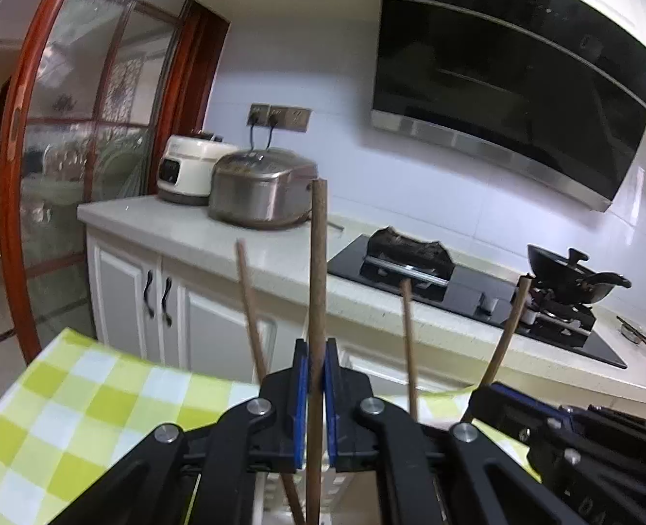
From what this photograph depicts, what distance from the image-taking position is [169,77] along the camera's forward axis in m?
0.96

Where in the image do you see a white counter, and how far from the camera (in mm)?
(269, 247), 653 mm

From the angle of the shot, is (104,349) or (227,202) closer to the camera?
(104,349)

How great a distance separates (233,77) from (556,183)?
4.261 feet

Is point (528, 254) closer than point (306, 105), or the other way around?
point (528, 254)

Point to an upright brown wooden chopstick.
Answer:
(317, 266)

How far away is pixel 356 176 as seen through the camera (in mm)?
1024

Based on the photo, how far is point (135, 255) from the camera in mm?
653

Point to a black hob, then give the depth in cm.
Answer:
(462, 286), 68.5 cm

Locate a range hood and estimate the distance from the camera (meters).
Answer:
(511, 81), 0.605 meters

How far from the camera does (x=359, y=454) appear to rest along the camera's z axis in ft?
0.21

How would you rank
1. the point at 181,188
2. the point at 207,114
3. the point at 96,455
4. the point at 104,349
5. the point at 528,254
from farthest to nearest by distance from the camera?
the point at 207,114 > the point at 181,188 > the point at 528,254 > the point at 104,349 > the point at 96,455

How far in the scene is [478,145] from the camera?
79.7 cm

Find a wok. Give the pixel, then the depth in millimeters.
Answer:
(569, 274), 542 millimeters

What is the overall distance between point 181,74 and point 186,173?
583mm

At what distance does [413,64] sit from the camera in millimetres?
697

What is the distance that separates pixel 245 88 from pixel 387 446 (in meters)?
1.30

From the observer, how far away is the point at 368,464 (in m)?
0.06

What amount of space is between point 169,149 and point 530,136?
3.746 ft

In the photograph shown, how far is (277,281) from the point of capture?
52.0cm

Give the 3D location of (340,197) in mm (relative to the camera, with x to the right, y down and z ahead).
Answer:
(62, -232, 1059)

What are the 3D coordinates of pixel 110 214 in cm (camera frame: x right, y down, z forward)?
(-58.4, -14.0, 67.2)
